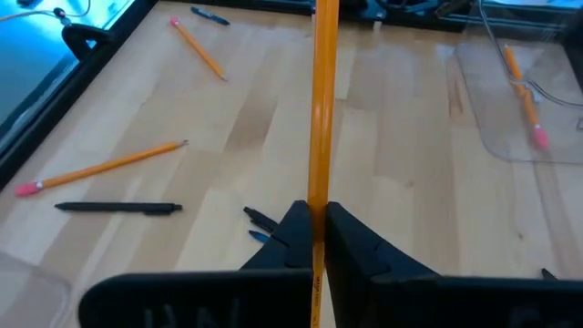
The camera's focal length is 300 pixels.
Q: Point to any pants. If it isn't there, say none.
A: none
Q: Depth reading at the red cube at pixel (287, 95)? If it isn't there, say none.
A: none
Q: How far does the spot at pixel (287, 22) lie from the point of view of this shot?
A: 51.9 centimetres
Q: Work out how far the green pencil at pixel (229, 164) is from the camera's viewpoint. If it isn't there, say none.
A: none
